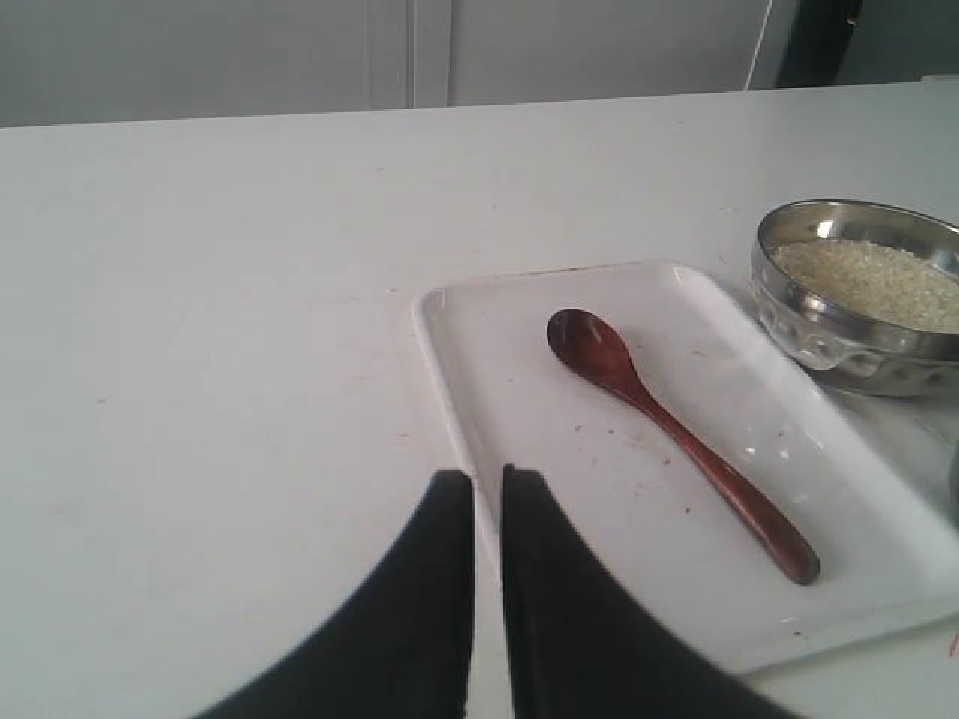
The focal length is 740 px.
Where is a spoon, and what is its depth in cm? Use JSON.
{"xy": [681, 439], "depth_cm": 40.2}
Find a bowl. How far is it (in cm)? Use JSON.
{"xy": [839, 337], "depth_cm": 41.7}
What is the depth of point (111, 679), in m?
0.291
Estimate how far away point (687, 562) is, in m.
0.346
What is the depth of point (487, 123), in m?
0.754
